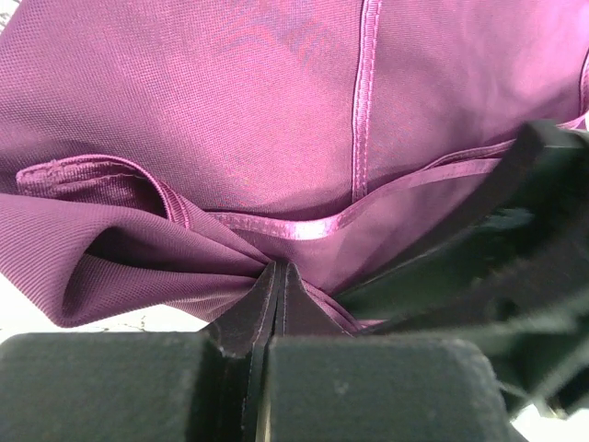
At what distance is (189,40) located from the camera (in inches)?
4.14

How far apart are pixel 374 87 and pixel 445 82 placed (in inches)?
1.62

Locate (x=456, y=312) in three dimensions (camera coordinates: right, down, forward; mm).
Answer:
(56, 31, 126)

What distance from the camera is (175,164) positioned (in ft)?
0.389

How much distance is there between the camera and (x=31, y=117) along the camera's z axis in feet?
0.310

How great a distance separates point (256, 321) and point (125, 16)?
8.6cm

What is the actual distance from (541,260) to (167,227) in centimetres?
11.6

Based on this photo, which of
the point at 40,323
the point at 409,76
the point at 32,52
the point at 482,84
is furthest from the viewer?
the point at 482,84

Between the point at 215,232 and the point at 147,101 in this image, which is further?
the point at 215,232

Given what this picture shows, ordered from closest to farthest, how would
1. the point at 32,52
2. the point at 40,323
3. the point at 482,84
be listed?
the point at 32,52, the point at 40,323, the point at 482,84

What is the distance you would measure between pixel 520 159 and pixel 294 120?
0.276ft

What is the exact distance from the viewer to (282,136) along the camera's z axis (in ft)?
0.447

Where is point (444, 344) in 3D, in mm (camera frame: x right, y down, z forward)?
(13, 11, 33)

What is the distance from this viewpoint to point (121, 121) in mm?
105

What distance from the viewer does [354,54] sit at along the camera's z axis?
0.446 feet

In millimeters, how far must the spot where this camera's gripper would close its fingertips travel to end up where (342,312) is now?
46

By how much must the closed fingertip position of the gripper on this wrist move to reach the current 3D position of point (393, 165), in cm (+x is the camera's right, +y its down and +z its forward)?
(5.2, -4.7, 2.1)

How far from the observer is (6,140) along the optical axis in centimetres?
9.5

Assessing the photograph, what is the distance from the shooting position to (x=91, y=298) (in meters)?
0.110

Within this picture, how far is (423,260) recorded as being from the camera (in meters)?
0.154

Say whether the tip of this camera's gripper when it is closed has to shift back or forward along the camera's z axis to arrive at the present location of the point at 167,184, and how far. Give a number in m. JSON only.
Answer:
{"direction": "back", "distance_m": 0.029}

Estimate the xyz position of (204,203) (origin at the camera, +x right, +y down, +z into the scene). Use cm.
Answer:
(-3.4, -0.8, 13.2)

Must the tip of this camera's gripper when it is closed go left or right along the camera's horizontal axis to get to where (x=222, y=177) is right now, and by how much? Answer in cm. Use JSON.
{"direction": "left", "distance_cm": 2.0}

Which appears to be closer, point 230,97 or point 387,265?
point 230,97

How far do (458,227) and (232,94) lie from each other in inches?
4.02

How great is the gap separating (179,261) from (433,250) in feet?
0.337

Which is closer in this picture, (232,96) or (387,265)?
(232,96)
